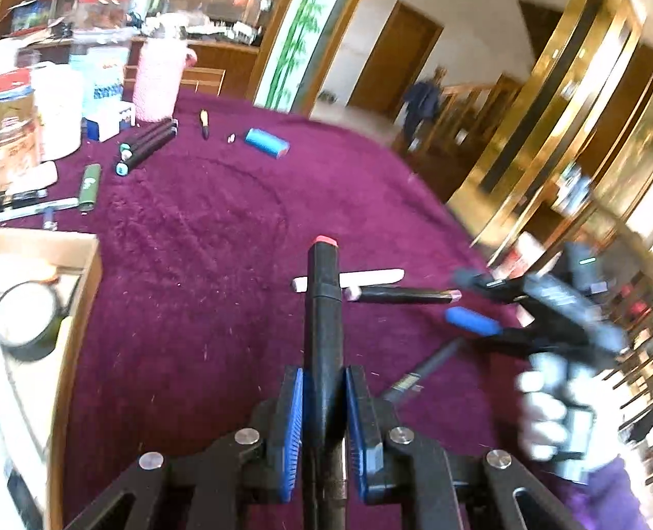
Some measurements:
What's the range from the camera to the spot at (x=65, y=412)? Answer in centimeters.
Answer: approx. 11.7 centimeters
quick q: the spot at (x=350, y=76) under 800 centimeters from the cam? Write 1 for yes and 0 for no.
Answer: 1
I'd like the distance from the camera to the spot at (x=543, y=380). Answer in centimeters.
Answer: approx. 20.7 centimeters
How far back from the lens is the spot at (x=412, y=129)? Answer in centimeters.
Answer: approx. 305.5 centimeters
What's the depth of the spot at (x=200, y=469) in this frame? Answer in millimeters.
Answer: approx. 58 millimeters
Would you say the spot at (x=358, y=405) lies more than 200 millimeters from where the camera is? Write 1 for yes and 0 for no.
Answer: 0
